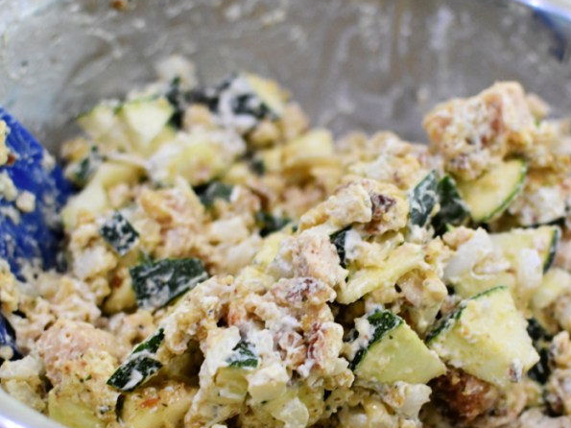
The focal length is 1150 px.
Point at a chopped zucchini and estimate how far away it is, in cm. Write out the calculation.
Pixel: (487, 338)
Edge pixels: (441, 322), (538, 358)
Span in the image = sqrt((538 - 441)^2 + (358 - 322)^2) = 103 px
Physical span: about 2.7 cm
Depth = focal length * physical span / span in the image = 1150 * 2.7 / 103 = 30.1 cm
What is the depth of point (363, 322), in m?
0.292
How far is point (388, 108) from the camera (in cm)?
43.0
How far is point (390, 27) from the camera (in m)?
0.413
